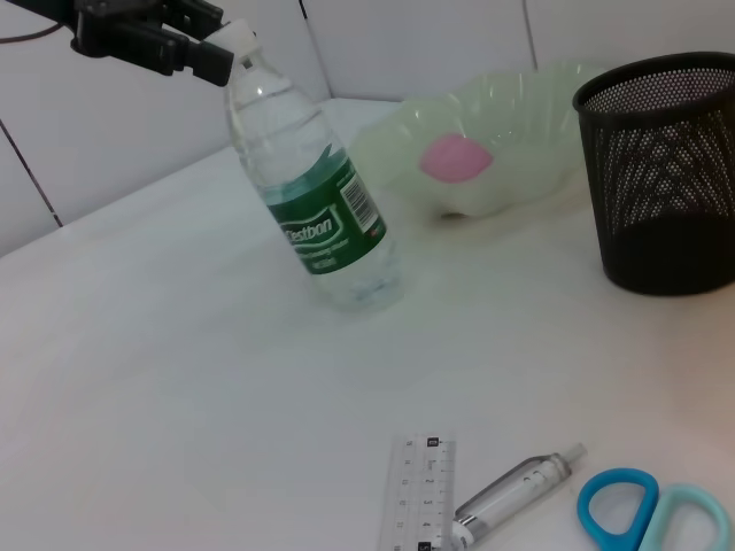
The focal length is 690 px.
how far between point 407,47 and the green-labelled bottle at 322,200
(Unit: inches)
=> 17.5
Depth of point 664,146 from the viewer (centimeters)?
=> 32.5
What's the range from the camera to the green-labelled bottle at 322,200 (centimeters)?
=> 40.5
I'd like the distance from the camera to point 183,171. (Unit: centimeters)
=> 89.3
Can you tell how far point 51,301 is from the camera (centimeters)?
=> 63.7
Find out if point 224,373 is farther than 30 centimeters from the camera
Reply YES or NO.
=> YES
